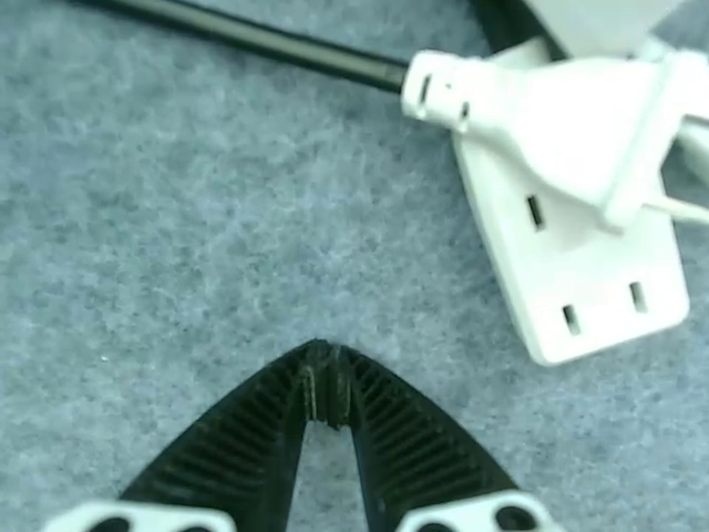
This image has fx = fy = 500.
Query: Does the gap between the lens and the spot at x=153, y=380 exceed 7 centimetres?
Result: yes
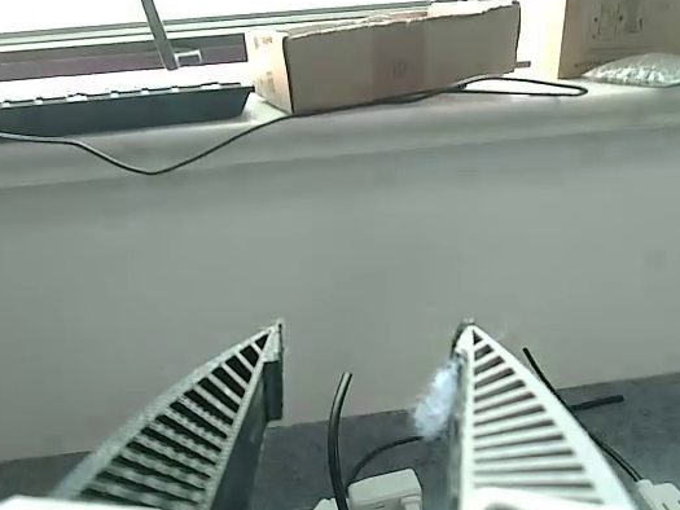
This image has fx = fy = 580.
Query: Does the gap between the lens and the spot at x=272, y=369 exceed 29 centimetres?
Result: no
